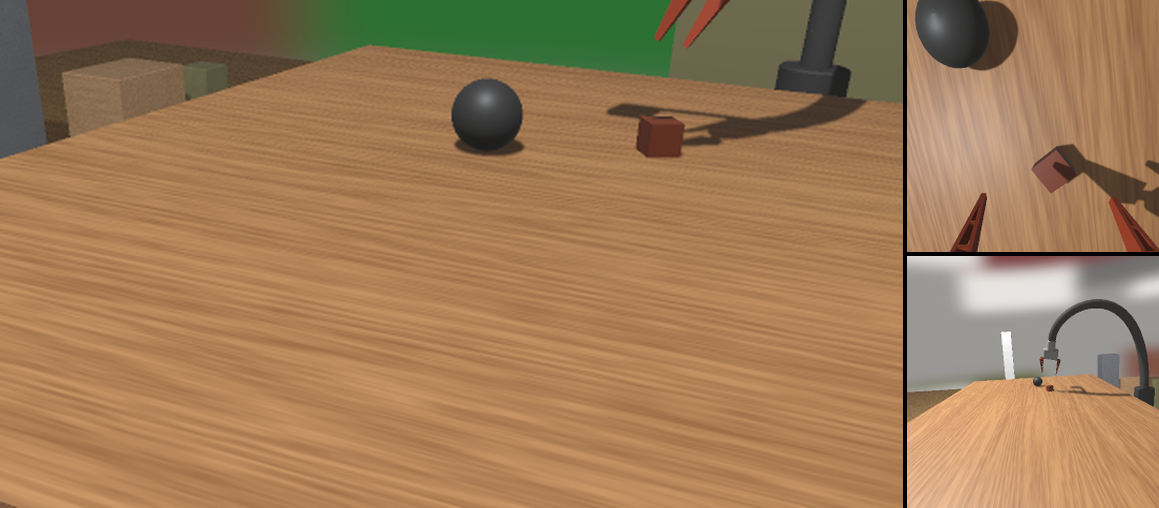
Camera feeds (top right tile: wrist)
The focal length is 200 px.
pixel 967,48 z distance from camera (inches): 7
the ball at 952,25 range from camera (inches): 7
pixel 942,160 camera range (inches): 9
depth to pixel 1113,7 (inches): 8
